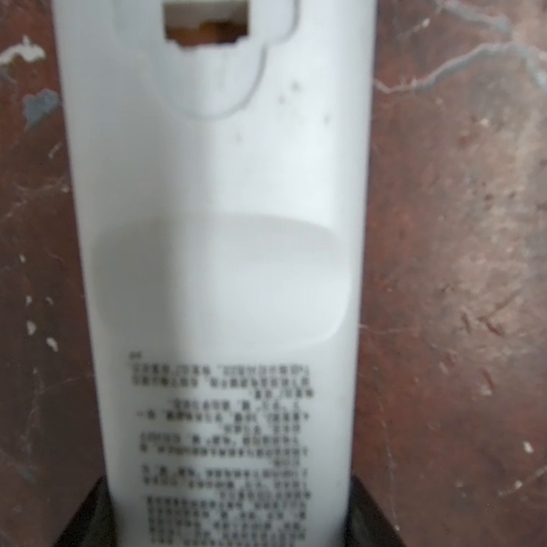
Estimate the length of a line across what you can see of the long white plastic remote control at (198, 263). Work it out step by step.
Physical size ~ 4.5 cm
Edge pixels: (83, 263), (360, 263)
Apparent size = 360 - 83 = 277 px
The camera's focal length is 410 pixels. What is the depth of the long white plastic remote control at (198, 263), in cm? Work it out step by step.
Distance = focal length * physical size / apparent size = 410 * 4.5 / 277 = 6.7 cm
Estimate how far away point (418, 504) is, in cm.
9.4
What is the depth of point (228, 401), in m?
0.07
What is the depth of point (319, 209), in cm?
6.3
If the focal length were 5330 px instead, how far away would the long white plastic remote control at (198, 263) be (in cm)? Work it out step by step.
Distance = focal length * physical size / apparent size = 5330 * 4.5 / 277 = 86.6 cm
